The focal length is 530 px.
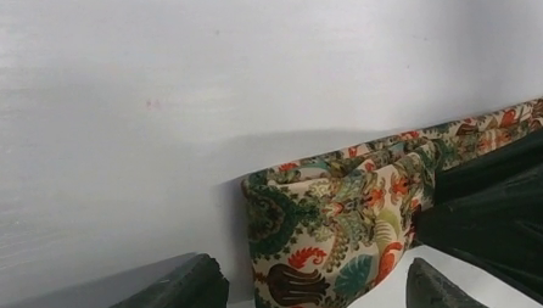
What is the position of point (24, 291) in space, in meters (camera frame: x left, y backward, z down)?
(0.056, -0.124, 0.032)

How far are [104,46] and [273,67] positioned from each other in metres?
0.05

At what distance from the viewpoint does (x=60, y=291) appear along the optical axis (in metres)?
0.13

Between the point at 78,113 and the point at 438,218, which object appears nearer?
the point at 78,113

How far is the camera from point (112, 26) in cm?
13.6

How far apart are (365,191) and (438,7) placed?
0.10m

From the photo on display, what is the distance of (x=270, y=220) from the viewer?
0.478ft

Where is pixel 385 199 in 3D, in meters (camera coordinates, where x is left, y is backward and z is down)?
(-0.035, -0.159, 0.014)

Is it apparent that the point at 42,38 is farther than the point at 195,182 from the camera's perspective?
No

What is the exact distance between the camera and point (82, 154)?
0.433 feet

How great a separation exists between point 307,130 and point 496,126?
116 millimetres

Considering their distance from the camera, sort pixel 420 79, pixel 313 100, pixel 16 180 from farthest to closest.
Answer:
pixel 420 79
pixel 313 100
pixel 16 180

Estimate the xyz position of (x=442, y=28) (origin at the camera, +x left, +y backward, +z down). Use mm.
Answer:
(-72, -221, -53)

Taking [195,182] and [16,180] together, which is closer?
[16,180]

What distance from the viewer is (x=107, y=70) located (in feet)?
0.45

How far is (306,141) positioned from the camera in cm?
17.6

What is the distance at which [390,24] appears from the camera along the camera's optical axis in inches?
7.88

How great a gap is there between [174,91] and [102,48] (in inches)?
0.82

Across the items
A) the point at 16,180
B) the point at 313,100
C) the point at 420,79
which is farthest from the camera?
the point at 420,79

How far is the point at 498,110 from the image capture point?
0.825ft

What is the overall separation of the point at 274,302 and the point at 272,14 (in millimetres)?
86

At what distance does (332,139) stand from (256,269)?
0.185 feet

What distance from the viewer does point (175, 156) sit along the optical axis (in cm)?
14.7
